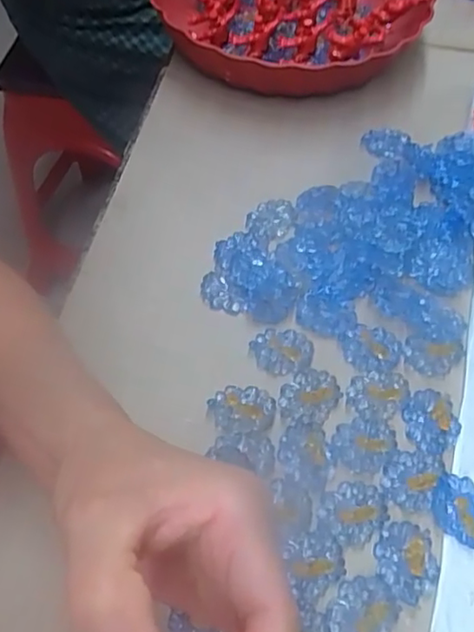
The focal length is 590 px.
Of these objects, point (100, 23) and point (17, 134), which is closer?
point (100, 23)

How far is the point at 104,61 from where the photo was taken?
2.474ft

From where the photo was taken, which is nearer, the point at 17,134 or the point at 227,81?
the point at 227,81

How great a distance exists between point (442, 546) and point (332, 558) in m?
0.060

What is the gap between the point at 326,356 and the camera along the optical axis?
1.212ft

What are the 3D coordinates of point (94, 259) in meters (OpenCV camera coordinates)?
(-0.100, -0.040, 0.410)

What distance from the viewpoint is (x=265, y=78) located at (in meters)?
0.468

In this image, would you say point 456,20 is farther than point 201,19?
Yes

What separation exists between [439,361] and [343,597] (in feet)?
0.496

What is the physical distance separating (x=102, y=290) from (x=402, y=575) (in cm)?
25.0

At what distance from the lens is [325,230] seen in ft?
1.354

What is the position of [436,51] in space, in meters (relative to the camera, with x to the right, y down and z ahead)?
(0.184, -0.244, 0.546)

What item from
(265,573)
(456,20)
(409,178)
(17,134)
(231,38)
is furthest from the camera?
(17,134)

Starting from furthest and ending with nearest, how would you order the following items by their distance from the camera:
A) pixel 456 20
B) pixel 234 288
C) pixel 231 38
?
pixel 456 20 > pixel 231 38 > pixel 234 288

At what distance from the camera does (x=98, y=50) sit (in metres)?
0.745

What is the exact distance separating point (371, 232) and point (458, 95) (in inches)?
8.08

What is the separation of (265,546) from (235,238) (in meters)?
0.267

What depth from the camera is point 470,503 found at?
31.0 cm

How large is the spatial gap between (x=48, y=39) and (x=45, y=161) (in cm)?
27.5

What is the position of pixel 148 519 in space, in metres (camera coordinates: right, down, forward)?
(-0.027, 0.063, 0.181)

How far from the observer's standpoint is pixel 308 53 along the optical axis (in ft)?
1.589

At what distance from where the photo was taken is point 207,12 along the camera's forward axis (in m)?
0.512

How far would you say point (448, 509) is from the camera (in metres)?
0.313
